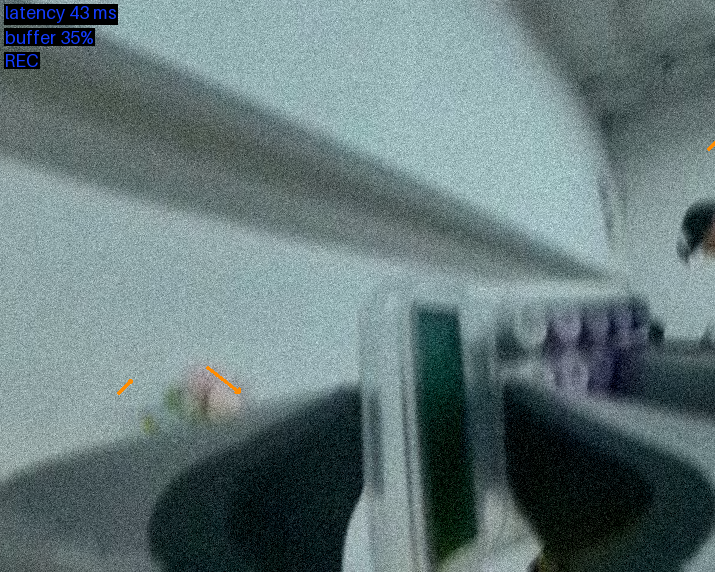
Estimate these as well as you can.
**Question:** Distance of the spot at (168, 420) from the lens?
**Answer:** Around 39.6 cm.

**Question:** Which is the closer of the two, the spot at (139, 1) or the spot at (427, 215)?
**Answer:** The spot at (139, 1).

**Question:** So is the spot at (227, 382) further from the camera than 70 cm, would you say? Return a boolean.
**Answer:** False

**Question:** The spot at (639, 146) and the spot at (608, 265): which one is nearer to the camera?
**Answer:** The spot at (608, 265).

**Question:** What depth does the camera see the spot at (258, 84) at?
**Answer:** Around 51.3 cm.

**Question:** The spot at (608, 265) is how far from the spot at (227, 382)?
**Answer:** Around 230.2 cm.

